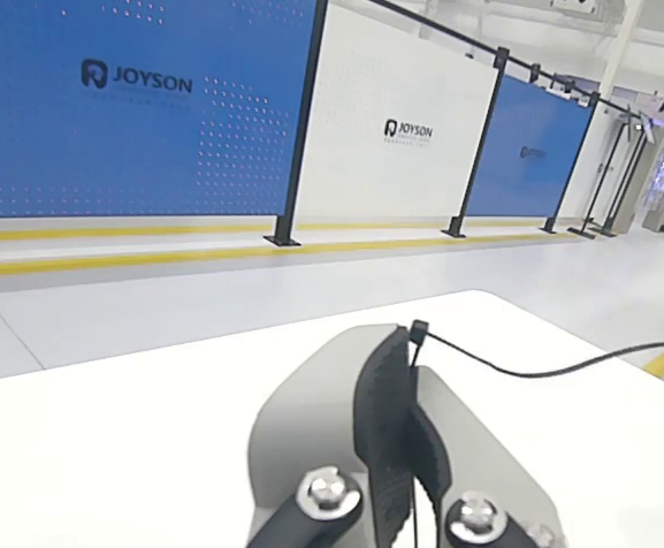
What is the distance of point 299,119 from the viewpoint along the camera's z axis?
2578 mm

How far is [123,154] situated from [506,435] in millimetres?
2050

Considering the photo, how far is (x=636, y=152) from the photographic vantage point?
439.1 centimetres

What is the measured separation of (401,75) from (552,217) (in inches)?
75.76

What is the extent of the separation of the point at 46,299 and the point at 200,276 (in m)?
0.564

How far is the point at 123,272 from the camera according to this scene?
2.158 meters

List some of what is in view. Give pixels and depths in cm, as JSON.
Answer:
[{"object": "strap", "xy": [529, 375], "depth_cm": 55.9}]

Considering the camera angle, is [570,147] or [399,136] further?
[570,147]

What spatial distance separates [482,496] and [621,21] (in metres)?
6.138

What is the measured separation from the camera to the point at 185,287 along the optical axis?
2.141 metres

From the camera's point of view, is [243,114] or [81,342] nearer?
[81,342]

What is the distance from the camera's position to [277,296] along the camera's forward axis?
2.225 meters

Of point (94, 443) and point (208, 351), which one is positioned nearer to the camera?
point (94, 443)

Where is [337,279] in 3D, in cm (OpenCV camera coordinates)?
(3.1, 2.5, 252.1)

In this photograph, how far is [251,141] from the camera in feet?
8.130

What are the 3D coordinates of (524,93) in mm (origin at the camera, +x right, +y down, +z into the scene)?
(1197, -1120, 3518)

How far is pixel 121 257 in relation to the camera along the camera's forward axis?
225.5cm

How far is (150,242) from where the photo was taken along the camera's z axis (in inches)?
95.56
